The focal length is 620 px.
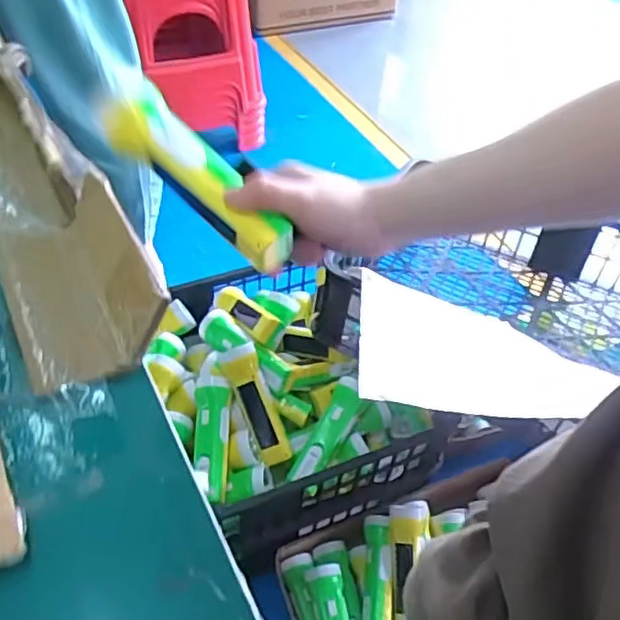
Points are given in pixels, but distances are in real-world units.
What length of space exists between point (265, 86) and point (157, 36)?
296 millimetres

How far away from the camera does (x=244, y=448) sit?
83.7 cm

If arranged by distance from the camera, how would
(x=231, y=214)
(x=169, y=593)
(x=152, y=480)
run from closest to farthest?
(x=169, y=593) → (x=152, y=480) → (x=231, y=214)

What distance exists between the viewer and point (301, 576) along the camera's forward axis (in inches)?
34.40

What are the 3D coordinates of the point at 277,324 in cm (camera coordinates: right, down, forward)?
(-4.6, 2.0, 86.6)

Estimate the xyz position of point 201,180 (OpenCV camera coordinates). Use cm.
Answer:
(-7.4, -8.9, 42.1)

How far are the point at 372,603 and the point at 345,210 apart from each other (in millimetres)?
654

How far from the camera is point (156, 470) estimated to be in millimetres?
274

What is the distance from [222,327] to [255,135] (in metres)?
0.892

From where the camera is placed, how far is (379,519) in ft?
2.960

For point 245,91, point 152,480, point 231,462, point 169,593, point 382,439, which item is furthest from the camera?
point 245,91

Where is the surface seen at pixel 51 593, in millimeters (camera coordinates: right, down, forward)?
(-98, 107, 234)

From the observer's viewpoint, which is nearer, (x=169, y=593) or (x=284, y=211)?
(x=169, y=593)

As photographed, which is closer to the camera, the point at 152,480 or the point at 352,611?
the point at 152,480

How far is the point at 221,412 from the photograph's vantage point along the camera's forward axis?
0.824 m

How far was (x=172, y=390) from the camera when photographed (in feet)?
2.819

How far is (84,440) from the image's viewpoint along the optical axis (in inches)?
11.05

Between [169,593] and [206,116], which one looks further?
[206,116]

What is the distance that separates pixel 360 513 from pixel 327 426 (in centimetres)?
16.9

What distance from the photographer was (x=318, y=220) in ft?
1.385

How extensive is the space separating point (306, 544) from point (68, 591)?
0.725m

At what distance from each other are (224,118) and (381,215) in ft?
4.095

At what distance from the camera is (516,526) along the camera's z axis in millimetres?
288
